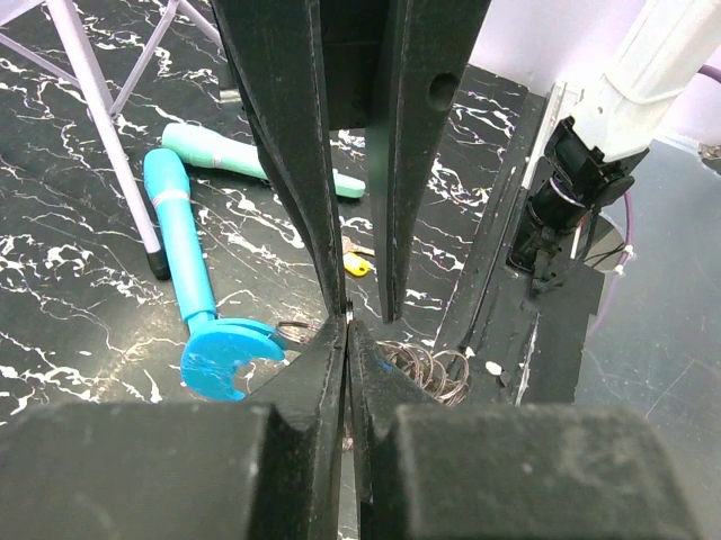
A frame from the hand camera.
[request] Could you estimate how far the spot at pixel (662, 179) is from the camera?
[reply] 24.9in
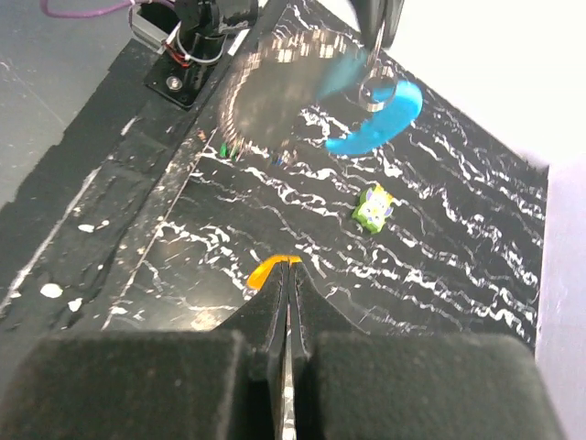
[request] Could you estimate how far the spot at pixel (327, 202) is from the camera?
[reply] 22.0in
